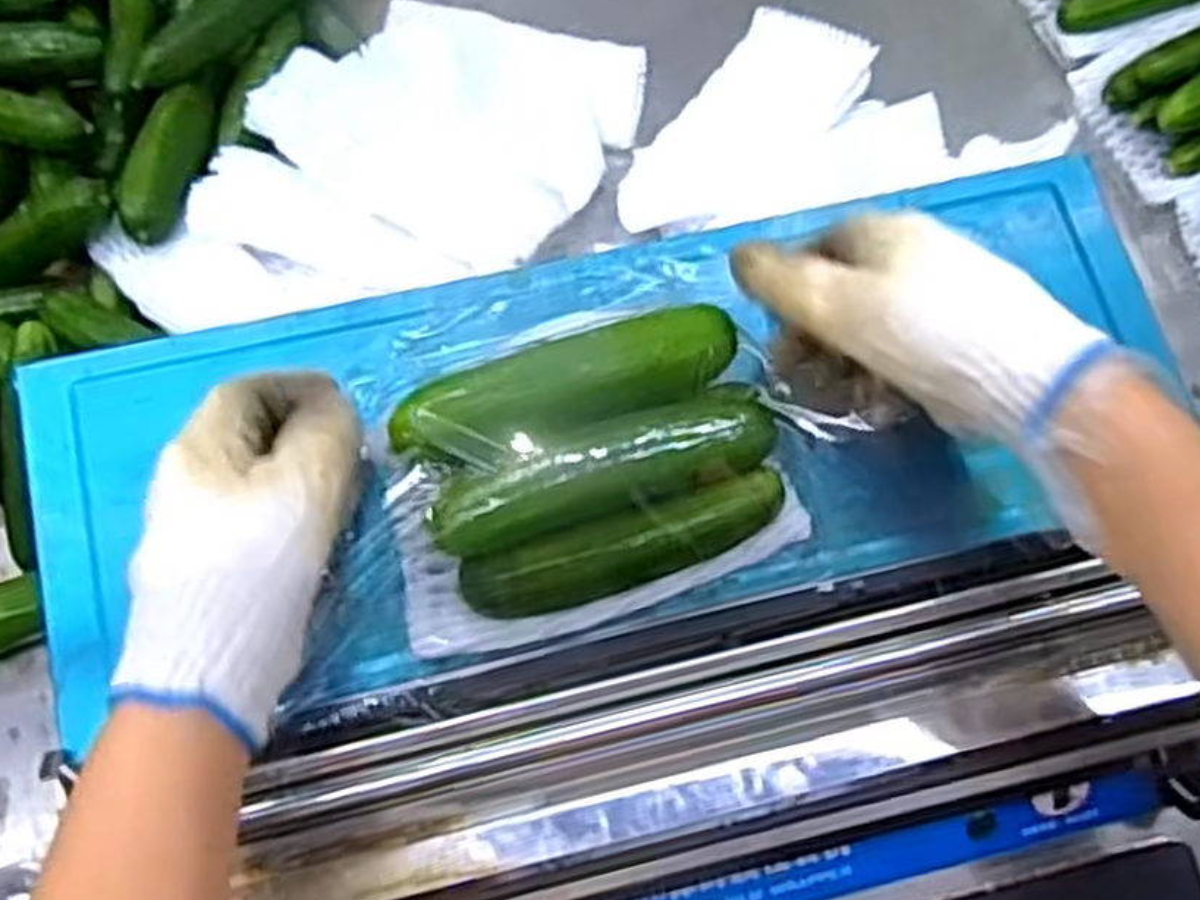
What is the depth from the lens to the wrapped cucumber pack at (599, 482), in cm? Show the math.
Edges: (396, 541), (778, 417)
Actual span across the view: about 15.1 cm
Span in the image = sqrt((778 - 396)^2 + (541 - 417)^2) = 402 px
Focal length: about 1130 px
Depth = focal length * actual span / span in the image = 1130 * 15.1 / 402 = 42.4 cm
